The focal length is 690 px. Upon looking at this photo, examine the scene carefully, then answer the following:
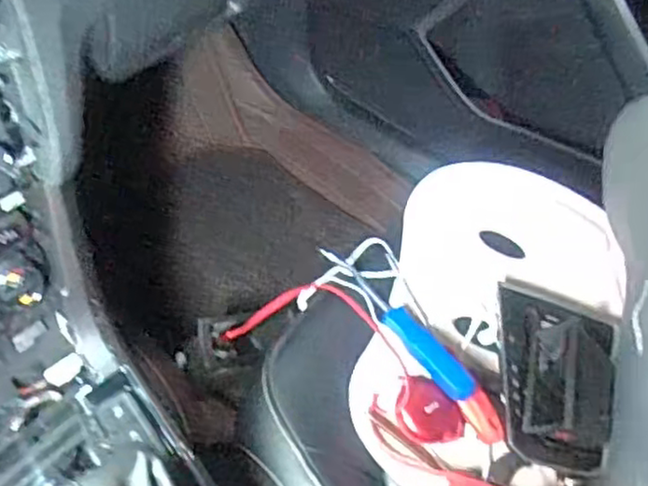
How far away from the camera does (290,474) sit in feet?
1.814

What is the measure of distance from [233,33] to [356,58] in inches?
7.71

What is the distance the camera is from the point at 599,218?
718mm

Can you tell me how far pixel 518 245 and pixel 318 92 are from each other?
50.6cm

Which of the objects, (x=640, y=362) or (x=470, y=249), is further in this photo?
(x=470, y=249)

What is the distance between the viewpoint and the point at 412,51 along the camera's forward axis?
983mm

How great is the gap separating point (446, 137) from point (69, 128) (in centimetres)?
64.7

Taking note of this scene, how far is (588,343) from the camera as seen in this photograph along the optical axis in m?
0.627

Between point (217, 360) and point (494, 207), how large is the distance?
1.111ft

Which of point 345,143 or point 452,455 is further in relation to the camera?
point 345,143

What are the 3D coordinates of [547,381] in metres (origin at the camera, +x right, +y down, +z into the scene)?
(0.198, 0.123, 0.613)

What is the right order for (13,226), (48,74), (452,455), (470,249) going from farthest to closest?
(470,249), (452,455), (13,226), (48,74)

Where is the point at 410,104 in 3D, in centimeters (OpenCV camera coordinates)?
(12.7, -20.4, 101.8)

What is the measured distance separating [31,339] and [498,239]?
1.463ft

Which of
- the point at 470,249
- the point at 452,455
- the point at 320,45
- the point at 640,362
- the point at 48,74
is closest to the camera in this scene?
the point at 48,74

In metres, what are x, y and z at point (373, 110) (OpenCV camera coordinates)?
(0.075, -0.202, 1.060)

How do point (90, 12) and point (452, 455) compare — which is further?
point (452, 455)

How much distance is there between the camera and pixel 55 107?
0.454 m

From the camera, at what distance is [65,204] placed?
50.0 cm

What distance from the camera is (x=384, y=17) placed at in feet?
3.213

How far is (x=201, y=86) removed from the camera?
107.8 centimetres

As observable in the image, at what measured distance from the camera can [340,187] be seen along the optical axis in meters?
1.132

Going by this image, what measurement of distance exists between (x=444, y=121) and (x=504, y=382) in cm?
48.9
